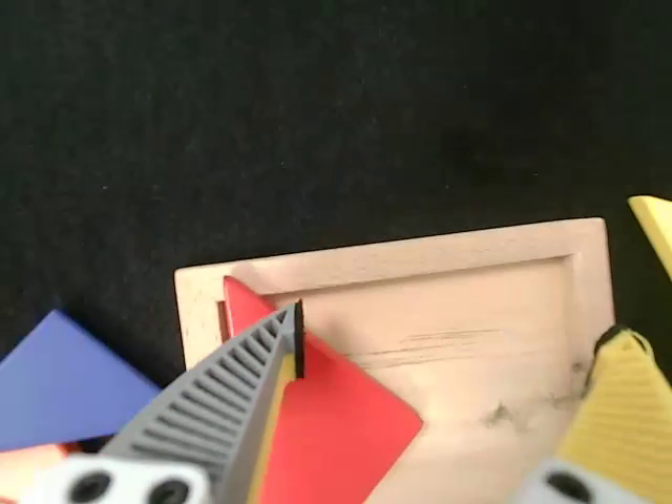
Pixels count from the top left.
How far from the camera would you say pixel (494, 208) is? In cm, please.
About 13.6 centimetres from the camera.
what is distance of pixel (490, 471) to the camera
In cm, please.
About 13.8 centimetres from the camera.
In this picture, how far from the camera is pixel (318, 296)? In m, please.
Somewhere near 0.133 metres.
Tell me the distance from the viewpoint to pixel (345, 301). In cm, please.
It's about 13.3 centimetres away.
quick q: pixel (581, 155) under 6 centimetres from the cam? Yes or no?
No
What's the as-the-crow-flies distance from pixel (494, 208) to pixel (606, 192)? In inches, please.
roughly 1.3 inches
